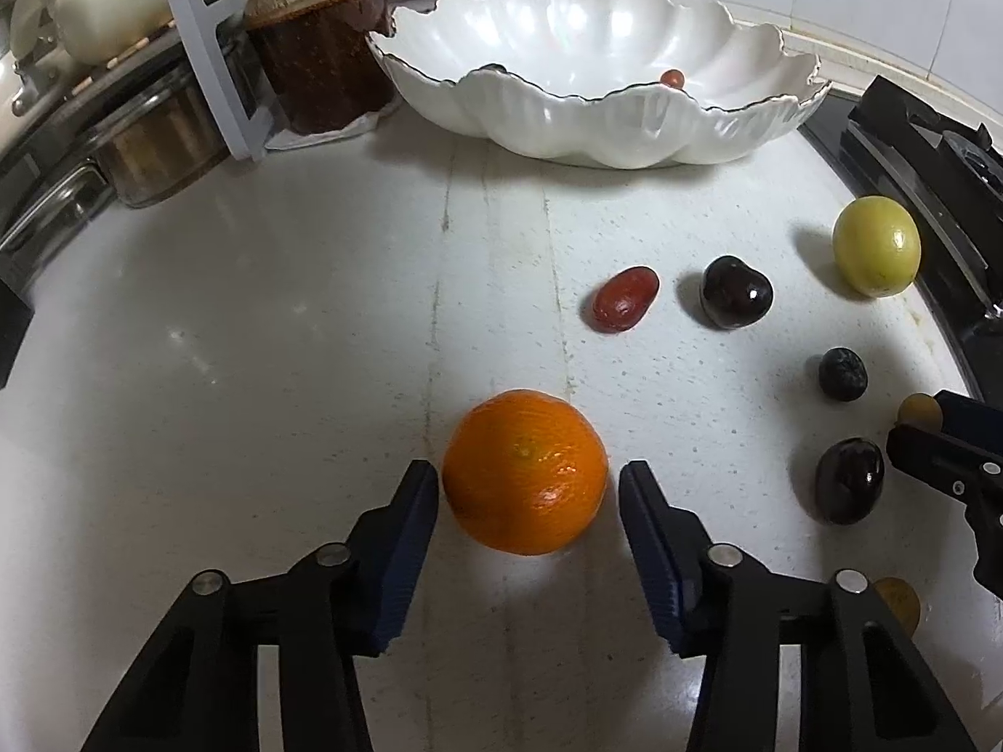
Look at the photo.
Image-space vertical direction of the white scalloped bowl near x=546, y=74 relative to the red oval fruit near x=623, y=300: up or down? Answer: Up
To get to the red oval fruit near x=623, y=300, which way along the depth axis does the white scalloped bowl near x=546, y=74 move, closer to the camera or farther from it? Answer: Closer
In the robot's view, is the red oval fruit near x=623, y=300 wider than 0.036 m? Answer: No
